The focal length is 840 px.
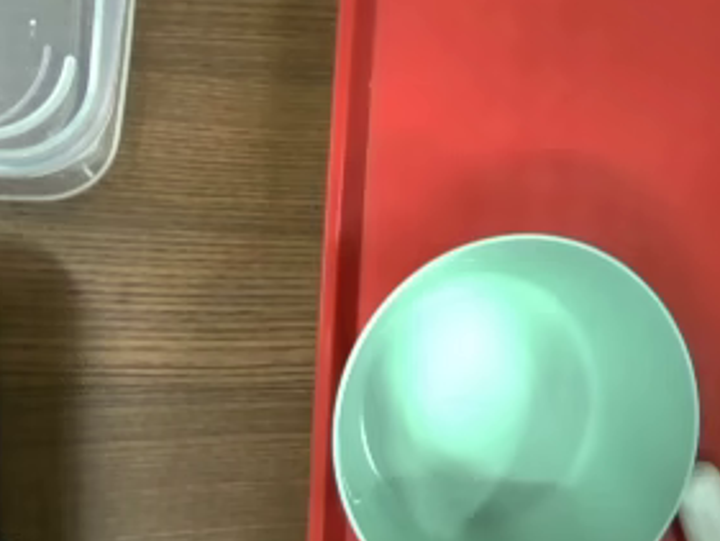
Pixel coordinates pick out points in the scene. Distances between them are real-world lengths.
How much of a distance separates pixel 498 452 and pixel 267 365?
0.086m

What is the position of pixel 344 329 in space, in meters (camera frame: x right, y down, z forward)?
(-0.004, 0.020, 0.278)

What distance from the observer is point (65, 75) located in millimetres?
263

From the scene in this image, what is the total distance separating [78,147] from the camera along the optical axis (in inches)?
10.55

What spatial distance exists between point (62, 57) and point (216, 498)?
0.489 feet

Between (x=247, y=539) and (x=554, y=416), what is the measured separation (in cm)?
11.5

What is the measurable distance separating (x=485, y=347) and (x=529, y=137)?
0.077 m

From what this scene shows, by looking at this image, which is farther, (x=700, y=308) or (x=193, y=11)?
(x=700, y=308)

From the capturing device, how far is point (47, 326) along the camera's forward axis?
0.270 m

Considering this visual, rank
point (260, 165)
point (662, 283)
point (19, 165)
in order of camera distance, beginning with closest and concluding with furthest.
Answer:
point (19, 165) < point (260, 165) < point (662, 283)

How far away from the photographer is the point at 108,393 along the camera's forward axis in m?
0.274

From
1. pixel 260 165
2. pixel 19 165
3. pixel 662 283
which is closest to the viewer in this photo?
pixel 19 165

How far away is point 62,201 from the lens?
0.271 metres

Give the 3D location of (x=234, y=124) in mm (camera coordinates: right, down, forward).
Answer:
(-41, -48, 281)

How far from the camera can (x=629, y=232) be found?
0.305m

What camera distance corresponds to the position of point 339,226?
272mm

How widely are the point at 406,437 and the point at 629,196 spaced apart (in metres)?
0.122

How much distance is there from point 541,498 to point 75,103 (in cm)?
20.4

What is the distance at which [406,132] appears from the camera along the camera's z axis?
28.9 centimetres

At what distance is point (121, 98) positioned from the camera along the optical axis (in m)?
0.273

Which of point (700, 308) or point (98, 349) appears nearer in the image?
point (98, 349)

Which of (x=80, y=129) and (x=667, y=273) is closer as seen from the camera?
(x=80, y=129)

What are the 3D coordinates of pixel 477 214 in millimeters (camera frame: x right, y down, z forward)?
(42, -20, 294)
